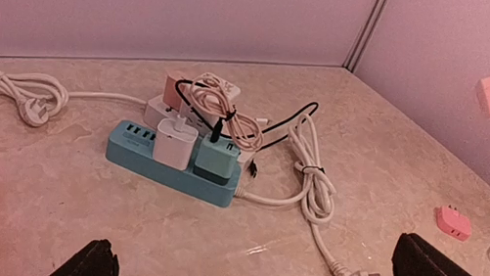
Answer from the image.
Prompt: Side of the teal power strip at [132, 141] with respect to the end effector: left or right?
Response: left

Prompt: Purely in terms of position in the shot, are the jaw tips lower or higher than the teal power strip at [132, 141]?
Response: lower

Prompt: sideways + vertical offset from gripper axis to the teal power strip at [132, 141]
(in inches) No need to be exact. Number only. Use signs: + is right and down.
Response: (-5, 5)

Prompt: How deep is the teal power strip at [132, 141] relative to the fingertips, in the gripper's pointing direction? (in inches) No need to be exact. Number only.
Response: 10

